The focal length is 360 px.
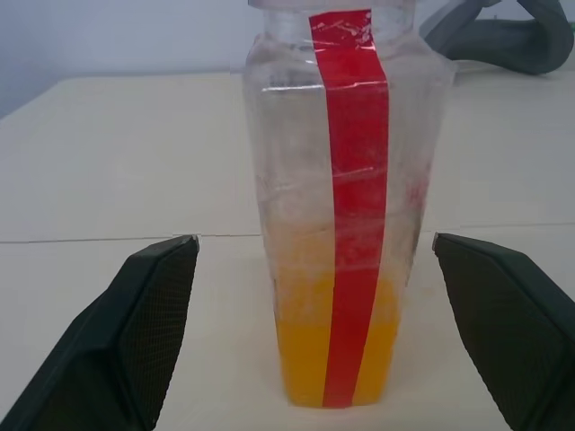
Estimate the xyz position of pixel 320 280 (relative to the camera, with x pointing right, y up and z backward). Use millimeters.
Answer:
(10, -19, -104)

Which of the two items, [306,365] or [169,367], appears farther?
[306,365]

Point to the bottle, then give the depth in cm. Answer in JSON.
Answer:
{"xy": [346, 206], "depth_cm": 9.1}

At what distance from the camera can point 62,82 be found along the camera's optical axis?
518 mm

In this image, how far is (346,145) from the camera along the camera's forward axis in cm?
8.2

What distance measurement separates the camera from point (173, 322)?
0.079 m

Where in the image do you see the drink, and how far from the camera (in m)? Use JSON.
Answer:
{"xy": [305, 345], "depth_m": 0.122}

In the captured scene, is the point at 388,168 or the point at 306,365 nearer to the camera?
the point at 388,168

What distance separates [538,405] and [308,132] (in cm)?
6.9

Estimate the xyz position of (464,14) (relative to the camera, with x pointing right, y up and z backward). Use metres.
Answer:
(0.197, 0.225, -0.390)

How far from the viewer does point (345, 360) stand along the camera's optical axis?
0.126m

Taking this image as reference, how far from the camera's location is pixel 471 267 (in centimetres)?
8.2

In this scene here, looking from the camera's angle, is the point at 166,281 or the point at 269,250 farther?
the point at 269,250

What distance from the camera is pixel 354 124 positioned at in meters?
0.079

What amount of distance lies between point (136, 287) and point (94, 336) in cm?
1.1

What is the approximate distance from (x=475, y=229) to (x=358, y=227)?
162 mm

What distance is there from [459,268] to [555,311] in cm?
2.8

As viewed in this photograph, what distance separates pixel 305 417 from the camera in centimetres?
14.1

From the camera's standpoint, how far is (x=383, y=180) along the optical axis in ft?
0.285
